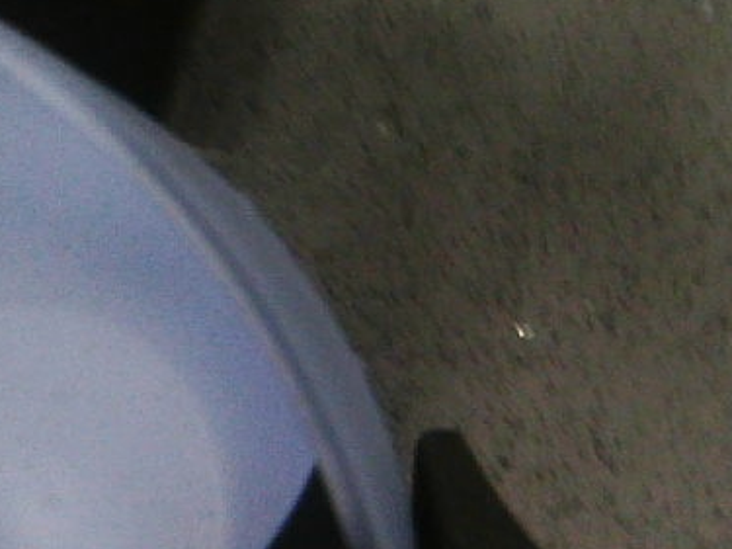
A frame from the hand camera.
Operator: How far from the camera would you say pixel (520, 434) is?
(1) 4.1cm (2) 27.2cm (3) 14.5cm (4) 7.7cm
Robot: 2
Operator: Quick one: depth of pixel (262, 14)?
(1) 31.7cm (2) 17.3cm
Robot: 1
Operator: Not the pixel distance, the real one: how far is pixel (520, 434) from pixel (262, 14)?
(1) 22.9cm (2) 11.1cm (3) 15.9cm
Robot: 3
